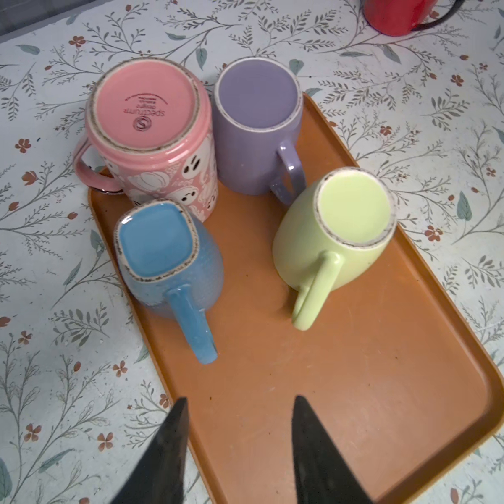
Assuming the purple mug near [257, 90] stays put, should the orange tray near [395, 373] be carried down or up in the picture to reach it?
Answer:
up
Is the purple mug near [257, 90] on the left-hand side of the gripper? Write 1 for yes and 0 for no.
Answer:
0
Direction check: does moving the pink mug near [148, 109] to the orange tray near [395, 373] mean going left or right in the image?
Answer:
right
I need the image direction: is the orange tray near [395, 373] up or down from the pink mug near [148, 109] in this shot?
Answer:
down
